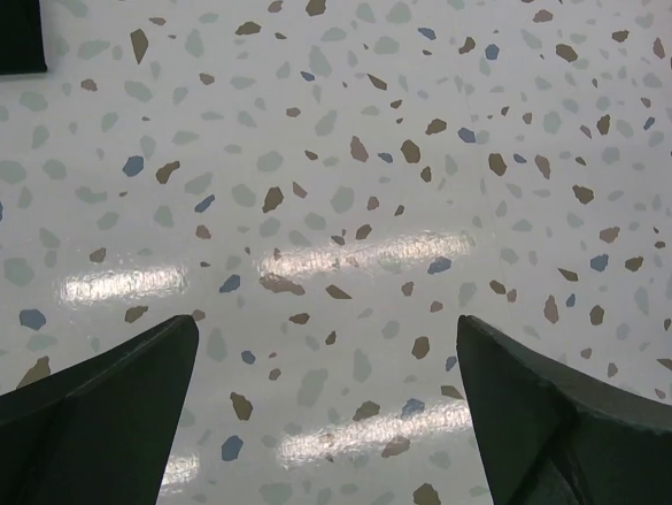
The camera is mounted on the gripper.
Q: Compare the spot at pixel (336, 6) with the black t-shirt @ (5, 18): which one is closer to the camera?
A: The black t-shirt @ (5, 18).
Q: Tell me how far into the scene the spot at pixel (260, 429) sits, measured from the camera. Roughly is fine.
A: Approx. 29 centimeters.
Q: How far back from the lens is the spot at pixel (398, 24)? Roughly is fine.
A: Approx. 36 centimeters.
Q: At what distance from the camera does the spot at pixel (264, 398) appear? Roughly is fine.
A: Approx. 29 centimeters.
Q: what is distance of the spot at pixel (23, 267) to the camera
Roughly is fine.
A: Approx. 28 centimeters.
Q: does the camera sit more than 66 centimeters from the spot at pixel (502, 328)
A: No.
